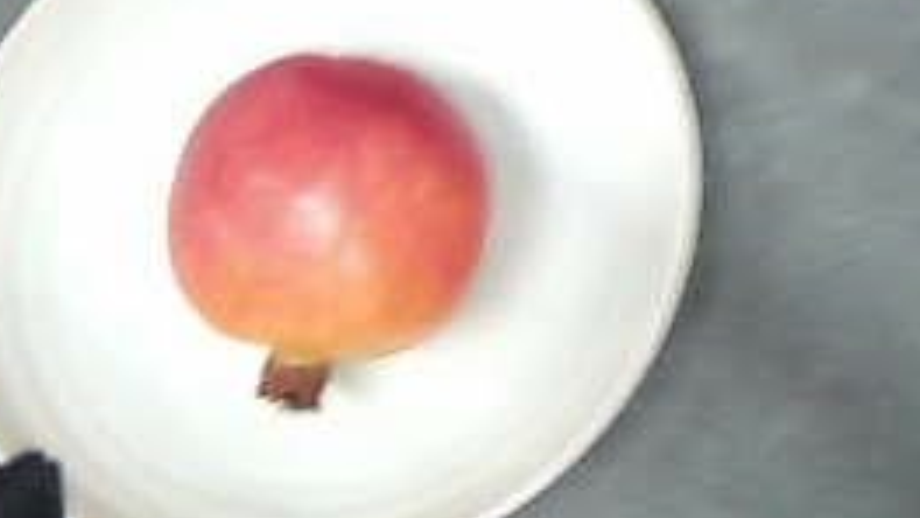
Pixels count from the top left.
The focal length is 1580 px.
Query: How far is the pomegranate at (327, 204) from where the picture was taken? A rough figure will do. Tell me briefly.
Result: The depth of the pomegranate at (327, 204) is 14 in.
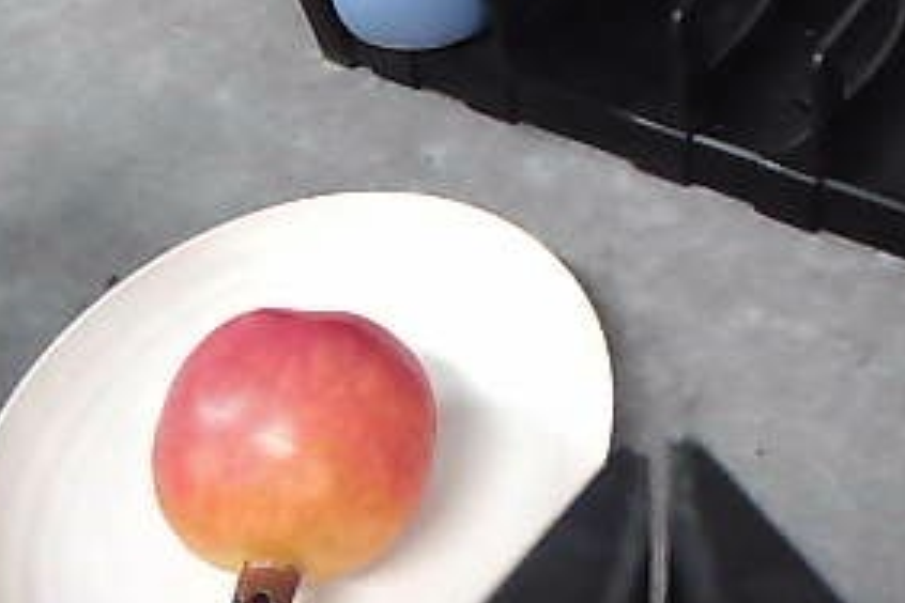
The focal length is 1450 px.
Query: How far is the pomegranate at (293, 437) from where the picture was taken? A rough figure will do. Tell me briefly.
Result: The depth of the pomegranate at (293, 437) is 15 in.
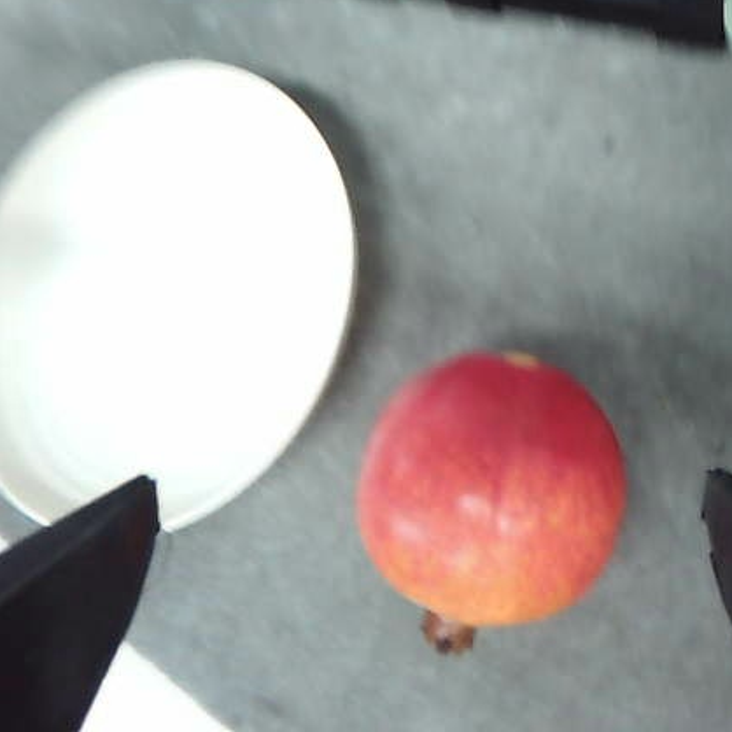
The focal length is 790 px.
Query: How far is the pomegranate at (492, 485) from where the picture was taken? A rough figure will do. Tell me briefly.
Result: The depth of the pomegranate at (492, 485) is 8 in.
